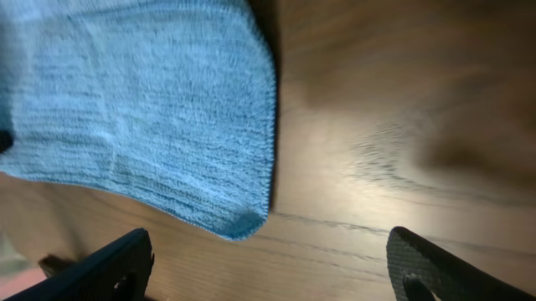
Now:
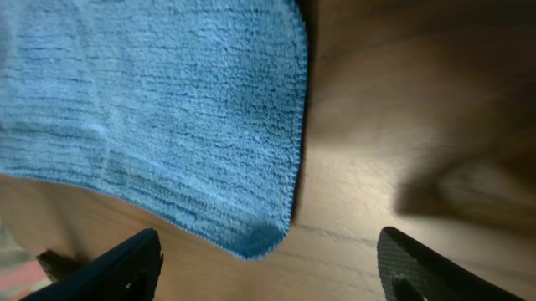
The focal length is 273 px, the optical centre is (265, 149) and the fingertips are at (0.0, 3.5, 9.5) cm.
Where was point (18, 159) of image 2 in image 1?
[32, 164]
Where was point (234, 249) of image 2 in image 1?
[224, 233]
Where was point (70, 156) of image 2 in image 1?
[80, 161]
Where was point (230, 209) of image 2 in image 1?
[221, 201]
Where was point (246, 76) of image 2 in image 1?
[230, 92]
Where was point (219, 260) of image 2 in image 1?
[212, 249]
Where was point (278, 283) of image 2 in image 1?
[262, 266]
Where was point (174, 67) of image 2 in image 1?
[173, 84]
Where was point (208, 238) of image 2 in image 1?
[204, 226]
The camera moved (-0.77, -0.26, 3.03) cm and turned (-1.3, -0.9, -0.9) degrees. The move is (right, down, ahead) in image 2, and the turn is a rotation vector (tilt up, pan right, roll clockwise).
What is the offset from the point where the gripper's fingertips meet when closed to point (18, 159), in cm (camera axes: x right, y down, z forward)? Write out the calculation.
Match in image 1: (32, 164)
Lens distortion: small
With the camera's turn undone = (32, 164) rotated by (1.3, 0.9, 0.9) degrees = (39, 154)
Disparity in x = 39 - 18 = 21 px
Pixels from centre = 39 - 265 = -226 px
Depth = (focal length * move right - pixels from centre * move ahead) / disparity = (273 * (-0.77) - (-226) * 3.03) / 21 = (-210.21 - (-684.78)) / 21 = 474.57 / 21 = 22.6 cm
Right of the camera: about -20.8 cm
Down from the camera: about 0.8 cm
Offset = (right, down, depth) - fingertips = (-20.8, 0.8, 22.6) - (0.0, 3.5, 9.5) = (-20.8, -2.7, 13.1) cm
If I closed now, would that point be between the fingertips? no
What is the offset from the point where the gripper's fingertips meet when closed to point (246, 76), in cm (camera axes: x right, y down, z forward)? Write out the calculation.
Match in image 1: (230, 92)
Lens distortion: small
With the camera's turn undone = (230, 92) rotated by (1.3, 0.9, 0.9) degrees = (235, 85)
Disparity in x = 235 - 246 = -11 px
Pixels from centre = 235 - 265 = -30 px
Depth = (focal length * move right - pixels from centre * move ahead) / disparity = (273 * (-0.77) - (-30) * 3.03) / (-11) = (-210.21 - (-90.9)) / (-11) = -119.31 / (-11) = 10.8 cm
Right of the camera = (x - centre x) * depth / focal length = (246 - 265) * 10.8 / 273 = -0.8 cm
Down from the camera = (y - centre y) * depth / focal length = (76 - 149) * 10.8 / 273 = -2.9 cm
Offset = (right, down, depth) - fingertips = (-0.8, -2.9, 10.8) - (0.0, 3.5, 9.5) = (-0.8, -6.4, 1.3) cm
If I closed now, would that point be between the fingertips? no
